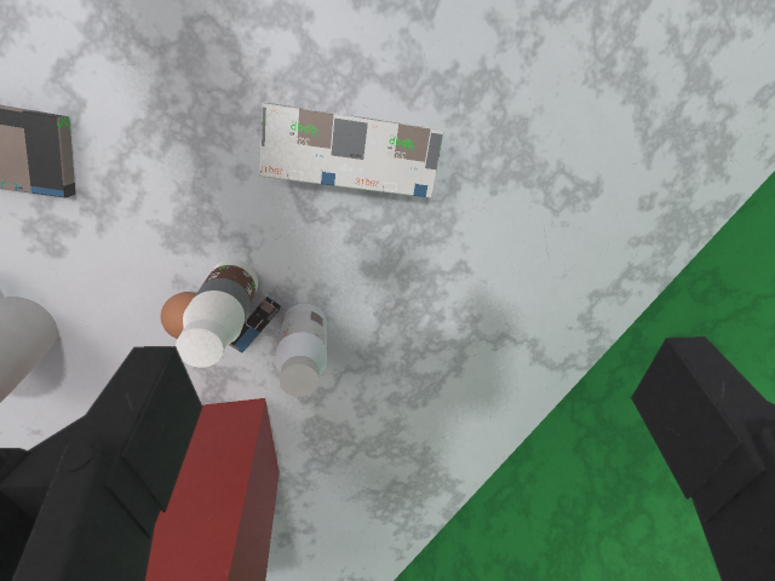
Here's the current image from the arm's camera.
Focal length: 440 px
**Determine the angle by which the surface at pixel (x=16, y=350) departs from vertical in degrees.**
3 deg.

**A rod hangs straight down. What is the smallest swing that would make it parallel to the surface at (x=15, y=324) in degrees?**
4 deg.

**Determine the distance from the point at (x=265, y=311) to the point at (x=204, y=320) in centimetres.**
10.9 centimeters.

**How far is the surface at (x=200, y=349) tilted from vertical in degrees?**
90 deg.

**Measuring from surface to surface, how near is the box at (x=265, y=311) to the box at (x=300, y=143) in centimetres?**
11.7 centimeters.

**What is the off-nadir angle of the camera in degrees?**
24 deg.

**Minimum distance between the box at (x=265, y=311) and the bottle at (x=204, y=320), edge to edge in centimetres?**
1.0 centimeters.

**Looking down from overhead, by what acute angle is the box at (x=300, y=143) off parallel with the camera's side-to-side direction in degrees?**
8 deg.

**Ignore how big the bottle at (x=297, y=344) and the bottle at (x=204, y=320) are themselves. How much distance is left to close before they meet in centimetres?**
3.4 centimeters.

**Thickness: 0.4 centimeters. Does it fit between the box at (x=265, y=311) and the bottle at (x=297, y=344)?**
Yes.

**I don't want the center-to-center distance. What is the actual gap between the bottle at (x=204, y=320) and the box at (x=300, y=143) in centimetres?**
8.7 centimeters.

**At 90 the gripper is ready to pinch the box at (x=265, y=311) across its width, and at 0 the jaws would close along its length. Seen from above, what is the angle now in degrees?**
47 deg.

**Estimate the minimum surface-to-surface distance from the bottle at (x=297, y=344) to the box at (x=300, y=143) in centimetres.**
12.2 centimeters.

